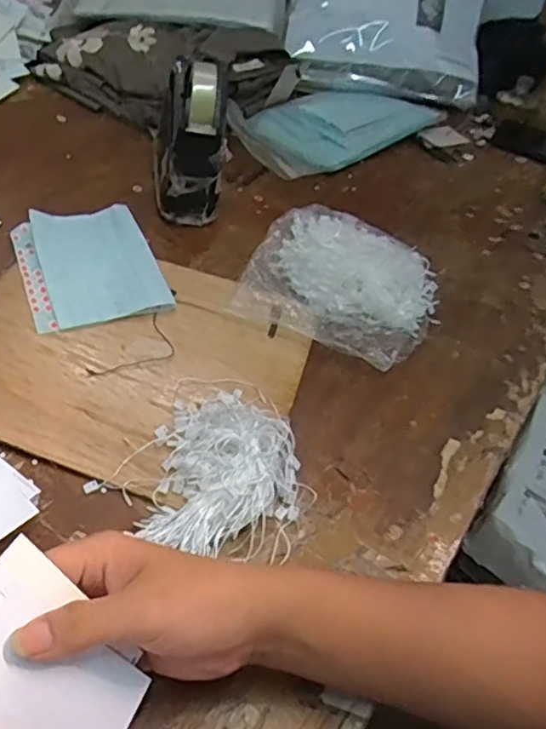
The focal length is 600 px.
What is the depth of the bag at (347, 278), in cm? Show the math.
Endpoints: (257, 247), (433, 320)
Actual size ≈ 18.2 cm
Size in the image = sqrt((433 - 257)^2 + (320 - 247)^2) = 191 px
Distance from the camera = focal length * actual size / size in the image = 600 * 18.2 / 191 = 57.2 cm
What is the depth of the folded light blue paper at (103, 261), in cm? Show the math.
Endpoints: (22, 279), (152, 251)
Actual size ≈ 12.7 cm
Size in the image = sqrt((152 - 22)^2 + (279 - 251)^2) = 133 px
Distance from the camera = focal length * actual size / size in the image = 600 * 12.7 / 133 = 57.3 cm
